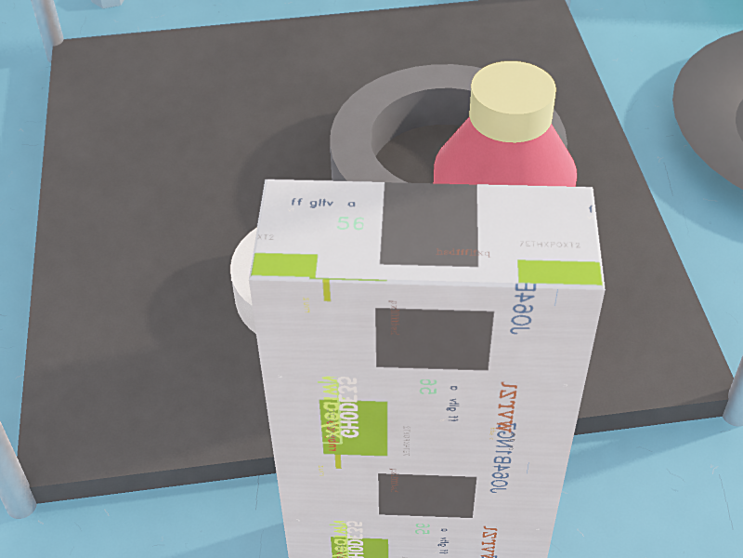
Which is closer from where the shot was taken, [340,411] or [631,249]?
[340,411]

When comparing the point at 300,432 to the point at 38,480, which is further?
the point at 38,480

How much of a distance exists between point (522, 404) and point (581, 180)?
259 millimetres

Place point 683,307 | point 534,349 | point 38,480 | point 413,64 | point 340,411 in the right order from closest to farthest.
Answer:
point 534,349, point 340,411, point 38,480, point 683,307, point 413,64

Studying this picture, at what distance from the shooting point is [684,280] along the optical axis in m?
0.508

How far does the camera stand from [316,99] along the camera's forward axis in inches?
23.59

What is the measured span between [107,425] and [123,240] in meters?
0.107

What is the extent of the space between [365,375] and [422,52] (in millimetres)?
352

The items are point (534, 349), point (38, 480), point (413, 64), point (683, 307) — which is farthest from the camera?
point (413, 64)

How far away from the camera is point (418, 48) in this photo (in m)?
0.628

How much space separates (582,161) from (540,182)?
0.166 metres

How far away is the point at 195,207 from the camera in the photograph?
545 mm

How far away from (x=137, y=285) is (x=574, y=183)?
0.210 m

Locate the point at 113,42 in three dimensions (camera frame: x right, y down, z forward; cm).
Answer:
(-14.8, -13.6, 63.6)

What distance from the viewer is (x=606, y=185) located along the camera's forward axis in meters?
0.551

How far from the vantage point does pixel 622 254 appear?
1.705ft

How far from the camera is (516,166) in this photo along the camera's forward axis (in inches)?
15.77

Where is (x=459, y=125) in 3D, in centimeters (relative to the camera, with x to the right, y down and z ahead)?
(4.6, -8.1, 58.3)

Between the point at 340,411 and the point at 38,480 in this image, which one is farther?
the point at 38,480

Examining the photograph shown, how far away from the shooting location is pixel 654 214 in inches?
21.14

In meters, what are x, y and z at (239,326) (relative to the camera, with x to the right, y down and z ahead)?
(-0.059, 0.021, 0.494)

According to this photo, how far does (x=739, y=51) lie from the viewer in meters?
0.622

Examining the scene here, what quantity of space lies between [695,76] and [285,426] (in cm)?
37.5
